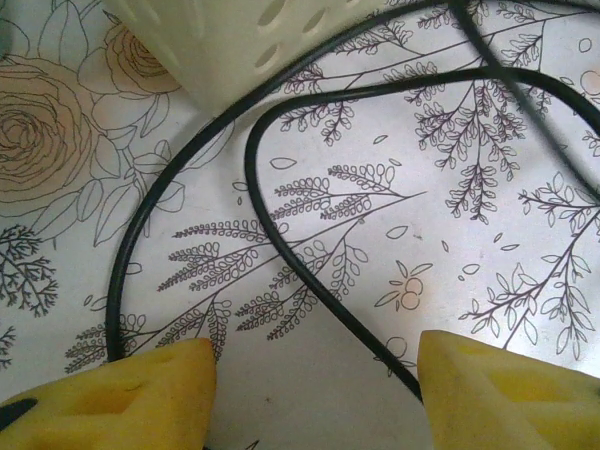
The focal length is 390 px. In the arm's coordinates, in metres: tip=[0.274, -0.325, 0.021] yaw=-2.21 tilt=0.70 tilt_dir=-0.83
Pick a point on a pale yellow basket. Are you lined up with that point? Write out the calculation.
Pale yellow basket: at (222, 29)
Where the gripper would land if it went straight down: (311, 350)
Error right in the picture ≈ -0.022 m
Error up in the picture ≈ 0.056 m
Picture right, in the arm's axes = (cos(yaw), sin(yaw)) = (cos(-2.21), sin(-2.21)) = (-0.597, -0.803)
Picture up, in the arm's axes = (-sin(yaw), cos(yaw)) = (0.803, -0.597)
Move = error right × picture right + error up × picture up = -0.022 × (-0.597, -0.803) + 0.056 × (0.803, -0.597) = (0.058, -0.016) m
New position = tip + move = (0.274, -0.325) + (0.058, -0.016) = (0.332, -0.341) m
Distance to move = √(0.058² + (-0.016)²) = 0.060 m
Lined up (within 0.02 m)? 0.060 ≥ 0.02, so no
